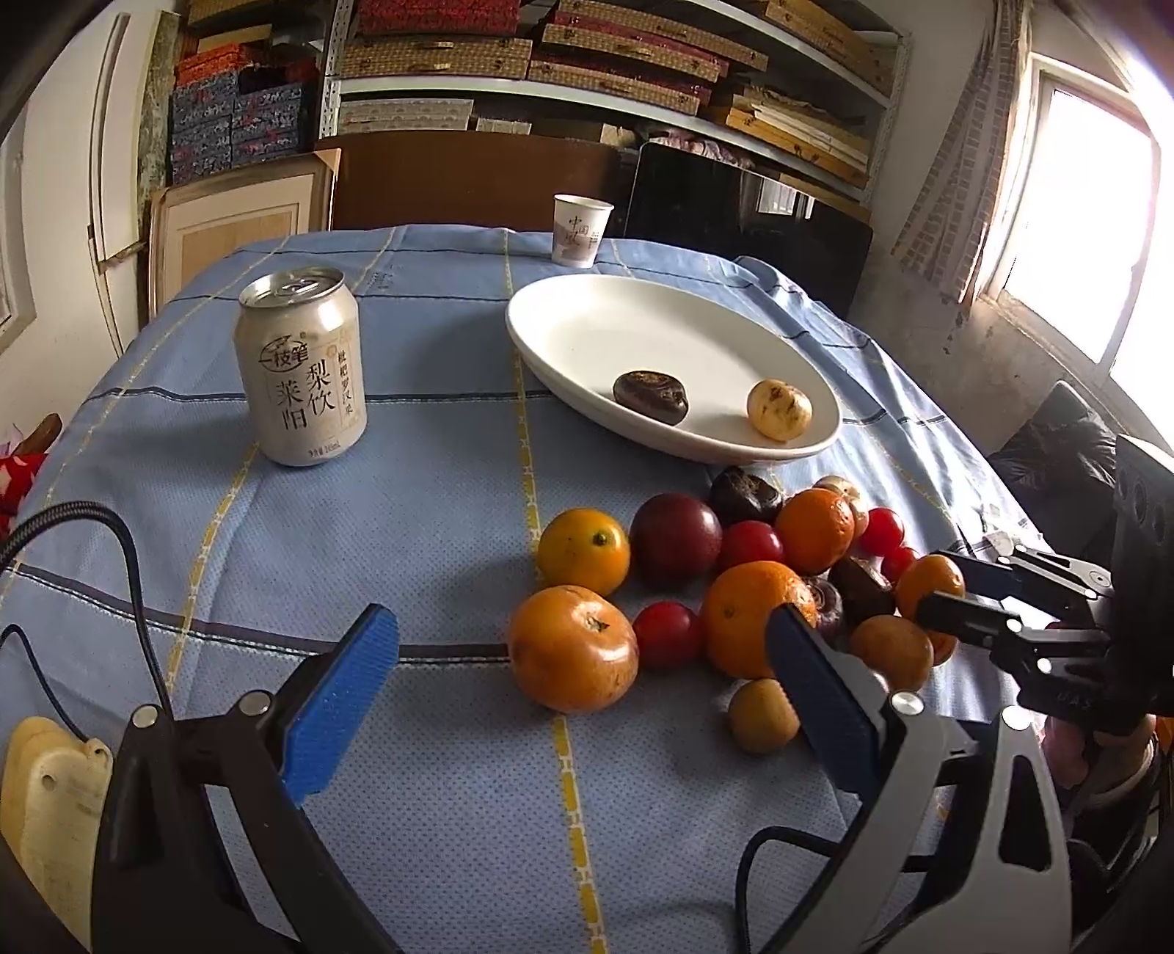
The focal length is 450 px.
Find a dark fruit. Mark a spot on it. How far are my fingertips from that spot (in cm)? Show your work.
Where the fingertips would meet: pixel (580, 601), depth ≈ 13.1 cm
Dark fruit: pixel (654, 395), depth ≈ 25.3 cm
Forward = object depth - fingertip depth = 25.3 - 13.1 = 12.2 cm
Right of the fingertips ≈ 4.2 cm
Down from the fingertips ≈ -8.5 cm
Total distance = √(forward² + right² + down²) = √(12.2² + 4.2² + (-8.5)²) = 15.5 cm
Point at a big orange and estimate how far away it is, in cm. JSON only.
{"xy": [739, 601], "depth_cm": 15.3}
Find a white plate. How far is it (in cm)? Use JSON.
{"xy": [580, 329], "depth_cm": 35.0}
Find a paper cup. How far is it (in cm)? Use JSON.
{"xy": [580, 220], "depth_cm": 46.2}
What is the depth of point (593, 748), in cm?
13.8
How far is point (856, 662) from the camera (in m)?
0.078
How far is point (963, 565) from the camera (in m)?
0.171
